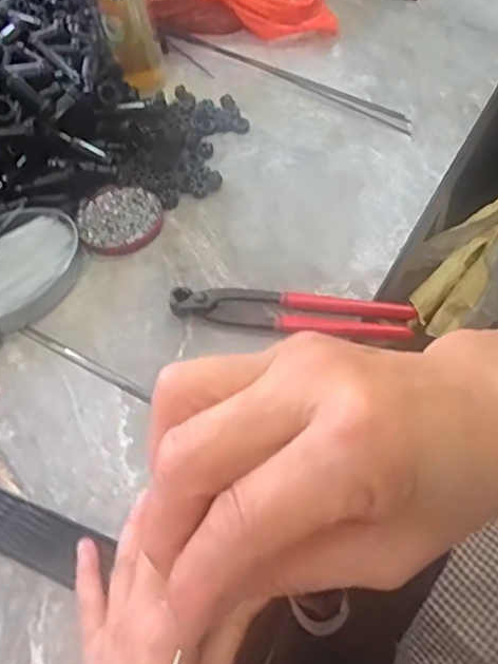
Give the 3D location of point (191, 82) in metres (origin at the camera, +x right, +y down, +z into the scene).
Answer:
(-0.073, -0.314, 0.736)

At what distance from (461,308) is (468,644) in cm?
34.7

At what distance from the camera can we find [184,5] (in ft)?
2.383

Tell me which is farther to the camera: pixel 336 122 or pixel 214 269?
pixel 336 122

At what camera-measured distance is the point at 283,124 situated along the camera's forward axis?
660mm

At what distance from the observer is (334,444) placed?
0.528ft

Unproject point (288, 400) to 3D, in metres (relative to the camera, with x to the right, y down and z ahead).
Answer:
(0.011, 0.019, 0.176)

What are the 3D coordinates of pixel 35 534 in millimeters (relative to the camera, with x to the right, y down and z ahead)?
(-140, 131, 428)

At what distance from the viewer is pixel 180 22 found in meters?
0.745

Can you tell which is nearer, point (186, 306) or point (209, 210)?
point (186, 306)

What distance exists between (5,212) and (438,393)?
491mm

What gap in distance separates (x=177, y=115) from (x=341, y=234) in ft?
0.825

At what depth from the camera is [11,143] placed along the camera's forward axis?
23.17 inches

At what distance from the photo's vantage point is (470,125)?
63.6 cm

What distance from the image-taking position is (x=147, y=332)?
1.695 ft

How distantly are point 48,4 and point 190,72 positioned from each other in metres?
0.192

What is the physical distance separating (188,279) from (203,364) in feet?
1.175

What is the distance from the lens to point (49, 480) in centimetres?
44.9

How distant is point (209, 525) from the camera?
172 millimetres

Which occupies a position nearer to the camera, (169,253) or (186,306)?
(186,306)

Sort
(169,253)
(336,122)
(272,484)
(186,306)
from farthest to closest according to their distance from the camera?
(336,122), (169,253), (186,306), (272,484)

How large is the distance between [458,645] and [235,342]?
0.943 ft

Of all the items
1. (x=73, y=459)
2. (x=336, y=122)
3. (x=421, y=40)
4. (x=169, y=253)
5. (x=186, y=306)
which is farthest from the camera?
(x=421, y=40)
